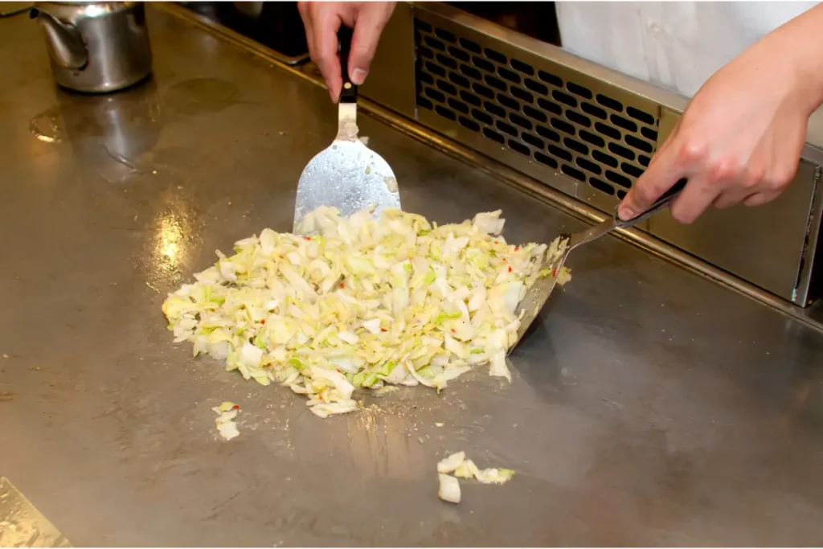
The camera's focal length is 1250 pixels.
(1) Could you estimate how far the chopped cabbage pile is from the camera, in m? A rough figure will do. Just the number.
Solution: 1.2
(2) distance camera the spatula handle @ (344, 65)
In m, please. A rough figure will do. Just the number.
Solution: 1.3
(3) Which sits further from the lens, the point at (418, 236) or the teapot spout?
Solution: teapot spout
